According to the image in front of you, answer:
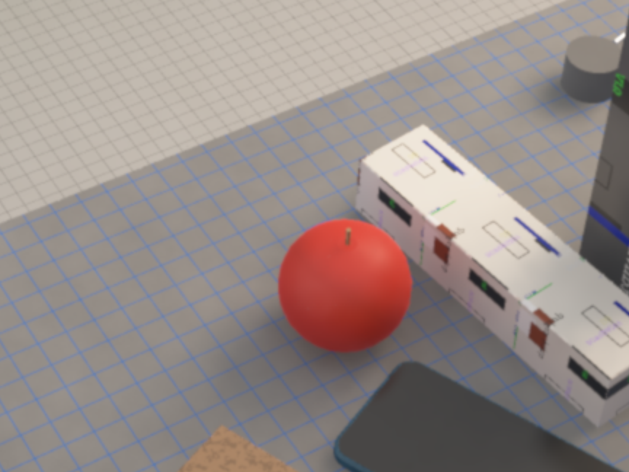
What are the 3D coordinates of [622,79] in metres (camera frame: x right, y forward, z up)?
(0.153, 0.856, 0.078)

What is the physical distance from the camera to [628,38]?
83.9 centimetres

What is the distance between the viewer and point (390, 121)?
102.6 cm

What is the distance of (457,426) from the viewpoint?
2.836 feet

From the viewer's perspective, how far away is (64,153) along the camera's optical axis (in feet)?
7.03

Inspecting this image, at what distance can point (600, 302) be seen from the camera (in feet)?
2.89

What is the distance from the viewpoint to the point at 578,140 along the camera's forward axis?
3.348 feet

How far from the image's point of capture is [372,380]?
2.928ft

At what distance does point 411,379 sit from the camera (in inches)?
34.78

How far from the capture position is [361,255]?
2.843ft
